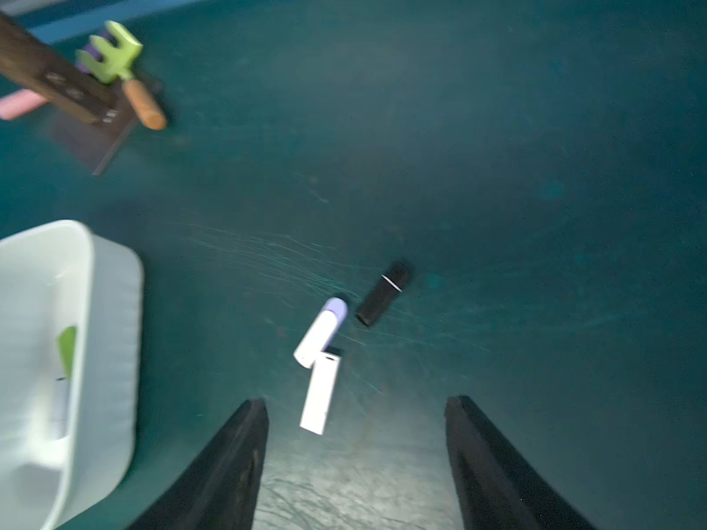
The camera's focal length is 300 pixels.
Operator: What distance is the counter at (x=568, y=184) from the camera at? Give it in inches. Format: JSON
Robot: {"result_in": 9.8}
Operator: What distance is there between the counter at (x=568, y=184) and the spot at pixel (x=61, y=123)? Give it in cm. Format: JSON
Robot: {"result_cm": 65.3}
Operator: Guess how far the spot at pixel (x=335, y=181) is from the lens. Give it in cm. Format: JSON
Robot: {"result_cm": 30.0}
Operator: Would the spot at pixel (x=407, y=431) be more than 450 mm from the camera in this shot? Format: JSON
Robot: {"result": false}
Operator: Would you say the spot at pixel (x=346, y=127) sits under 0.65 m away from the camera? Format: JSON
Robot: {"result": true}
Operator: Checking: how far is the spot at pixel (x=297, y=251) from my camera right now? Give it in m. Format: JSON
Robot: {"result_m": 0.292}
